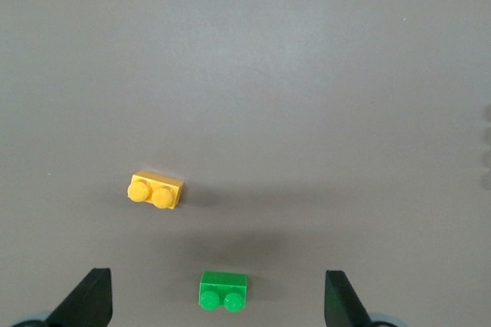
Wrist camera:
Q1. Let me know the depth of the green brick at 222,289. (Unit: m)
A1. 0.480 metres

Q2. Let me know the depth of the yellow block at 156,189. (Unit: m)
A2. 0.468 metres

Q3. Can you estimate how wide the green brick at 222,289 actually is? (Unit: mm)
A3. 42 millimetres

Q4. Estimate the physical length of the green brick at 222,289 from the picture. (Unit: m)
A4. 0.061 metres

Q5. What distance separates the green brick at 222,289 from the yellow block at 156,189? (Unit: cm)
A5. 16.0 centimetres

